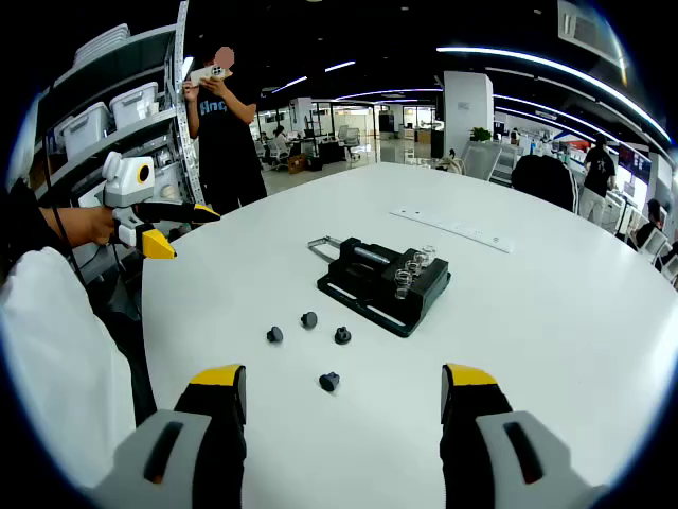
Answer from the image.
i need the depth for the spot at <271, 173>
[centimeters] Reply in plain English.
=> It's 472.9 cm away.
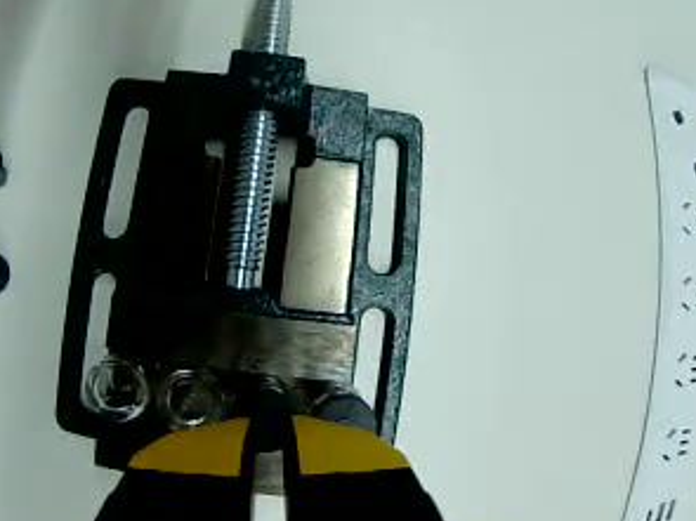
i need the depth for the white power strip at <680, 310>
[centimeters] Reply in plain English.
=> It's 23.5 cm away.
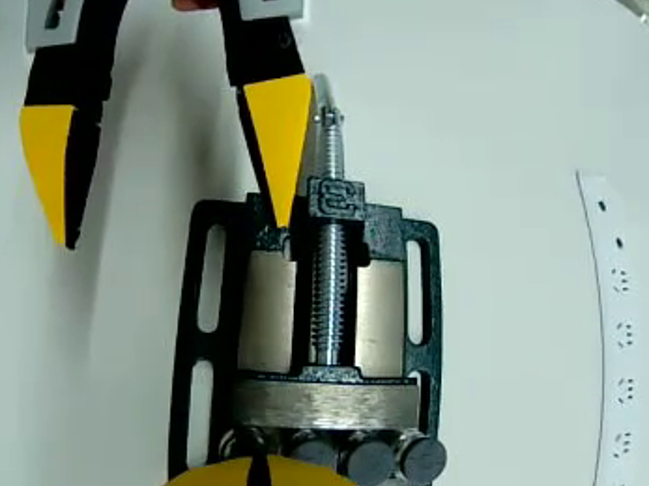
i need the depth for the spot at <489, 15>
[centimeters] Reply in plain English.
=> It's 32.7 cm away.
